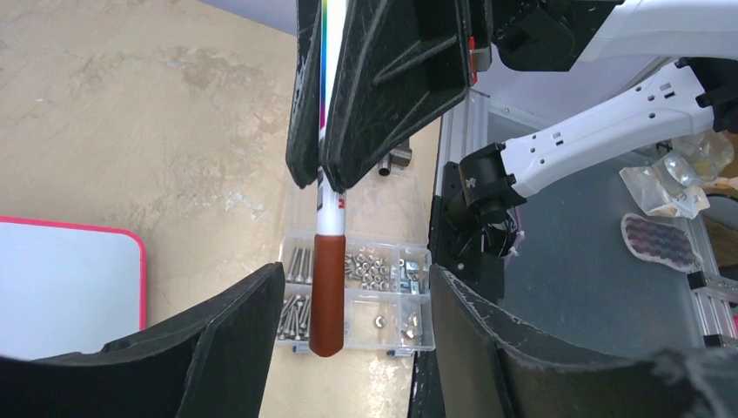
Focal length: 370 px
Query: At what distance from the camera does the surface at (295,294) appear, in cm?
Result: Around 46.2 cm.
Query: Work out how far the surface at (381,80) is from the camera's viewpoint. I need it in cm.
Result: Approximately 12.5 cm.
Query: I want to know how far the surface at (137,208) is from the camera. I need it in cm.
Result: I'd estimate 46.1 cm.
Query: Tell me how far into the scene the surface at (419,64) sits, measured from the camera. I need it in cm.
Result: 14.5 cm from the camera.
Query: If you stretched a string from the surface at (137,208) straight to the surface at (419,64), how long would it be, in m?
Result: Close to 0.448 m.
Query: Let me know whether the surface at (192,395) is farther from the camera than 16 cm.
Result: no
